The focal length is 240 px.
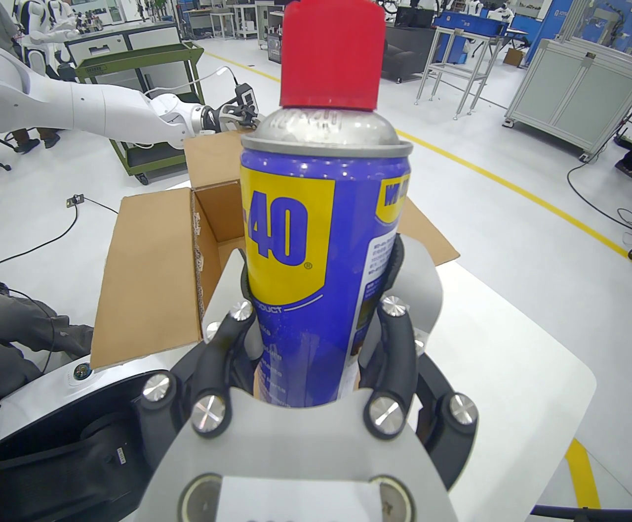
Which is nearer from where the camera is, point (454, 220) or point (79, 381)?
point (79, 381)

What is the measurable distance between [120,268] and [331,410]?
1.225 feet

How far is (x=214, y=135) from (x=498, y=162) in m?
2.64

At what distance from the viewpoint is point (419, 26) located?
3.34m

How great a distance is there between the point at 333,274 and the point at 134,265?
34.9cm

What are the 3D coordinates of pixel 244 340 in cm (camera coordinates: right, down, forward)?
(-2.4, 3.3, 8.9)

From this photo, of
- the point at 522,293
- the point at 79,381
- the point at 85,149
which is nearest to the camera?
the point at 79,381

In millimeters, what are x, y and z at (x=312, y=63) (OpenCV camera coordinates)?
(2, -57, 68)

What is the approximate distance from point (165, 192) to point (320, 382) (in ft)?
1.45

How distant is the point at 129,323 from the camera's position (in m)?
0.27

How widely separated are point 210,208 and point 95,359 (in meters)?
0.30

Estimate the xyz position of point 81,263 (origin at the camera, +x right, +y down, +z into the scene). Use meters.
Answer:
(-1.185, 0.057, 1.179)

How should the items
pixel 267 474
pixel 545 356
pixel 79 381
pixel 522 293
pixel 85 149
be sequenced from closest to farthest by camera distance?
pixel 267 474 < pixel 545 356 < pixel 79 381 < pixel 522 293 < pixel 85 149

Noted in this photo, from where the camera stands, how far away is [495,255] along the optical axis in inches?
54.98

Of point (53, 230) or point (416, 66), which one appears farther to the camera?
point (416, 66)

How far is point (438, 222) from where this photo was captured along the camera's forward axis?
5.203 ft

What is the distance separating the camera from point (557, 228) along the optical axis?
1.55m

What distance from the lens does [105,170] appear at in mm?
1717

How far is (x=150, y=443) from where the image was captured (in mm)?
62

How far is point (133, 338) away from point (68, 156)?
2.56 meters

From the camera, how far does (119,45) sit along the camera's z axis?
1.29 m

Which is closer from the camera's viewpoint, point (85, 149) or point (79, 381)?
point (79, 381)

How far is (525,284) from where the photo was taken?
126.0 cm
